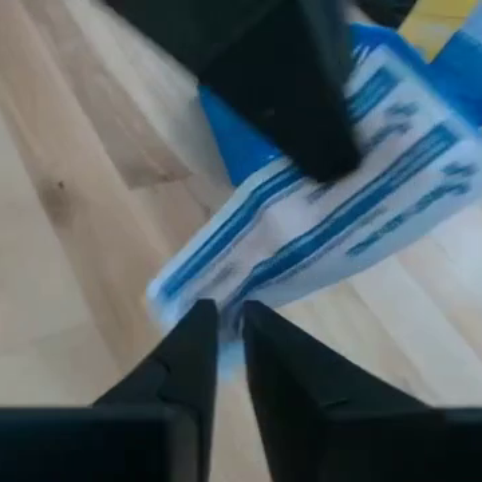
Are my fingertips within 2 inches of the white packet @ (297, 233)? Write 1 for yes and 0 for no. 1
